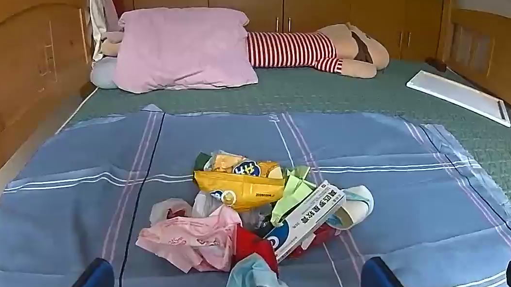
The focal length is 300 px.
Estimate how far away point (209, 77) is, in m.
0.94
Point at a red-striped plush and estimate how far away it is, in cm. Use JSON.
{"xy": [268, 49], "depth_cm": 113.0}
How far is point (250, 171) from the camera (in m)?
0.39
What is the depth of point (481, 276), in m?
0.33
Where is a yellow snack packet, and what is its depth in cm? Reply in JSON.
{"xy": [238, 191], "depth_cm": 37.0}
